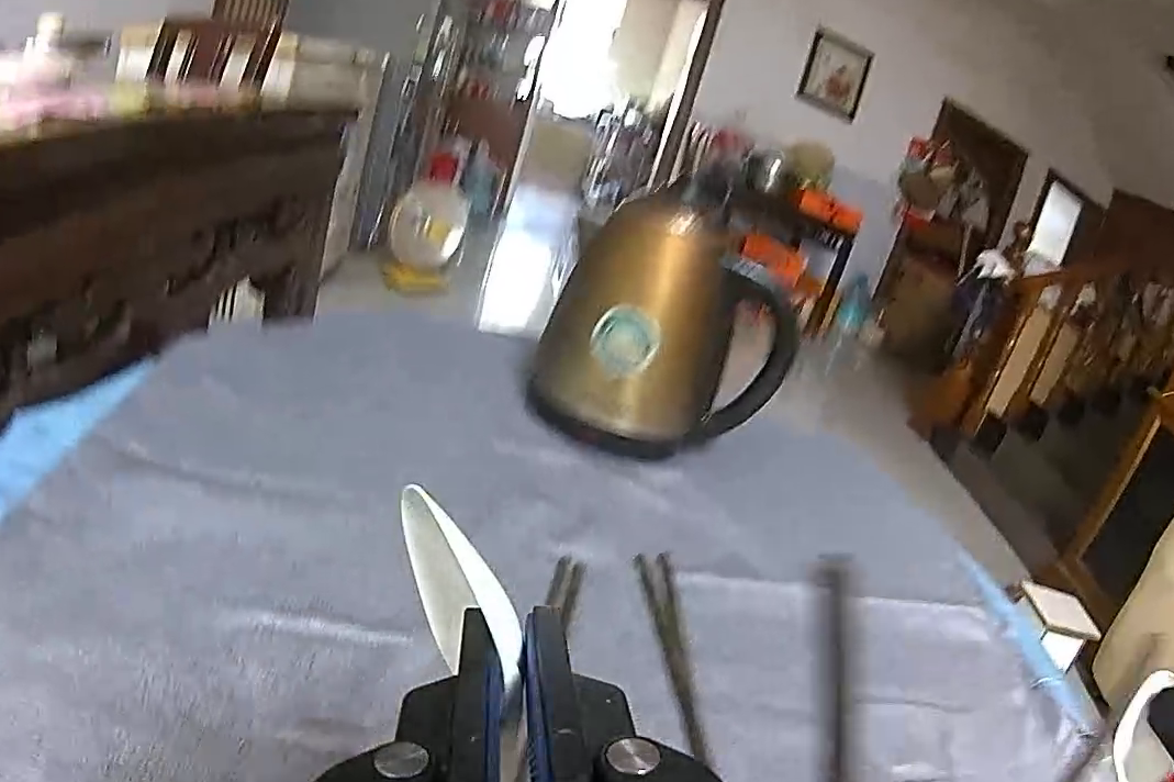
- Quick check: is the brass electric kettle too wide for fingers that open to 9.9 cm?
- yes
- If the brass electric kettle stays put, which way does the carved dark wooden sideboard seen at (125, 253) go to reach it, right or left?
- right
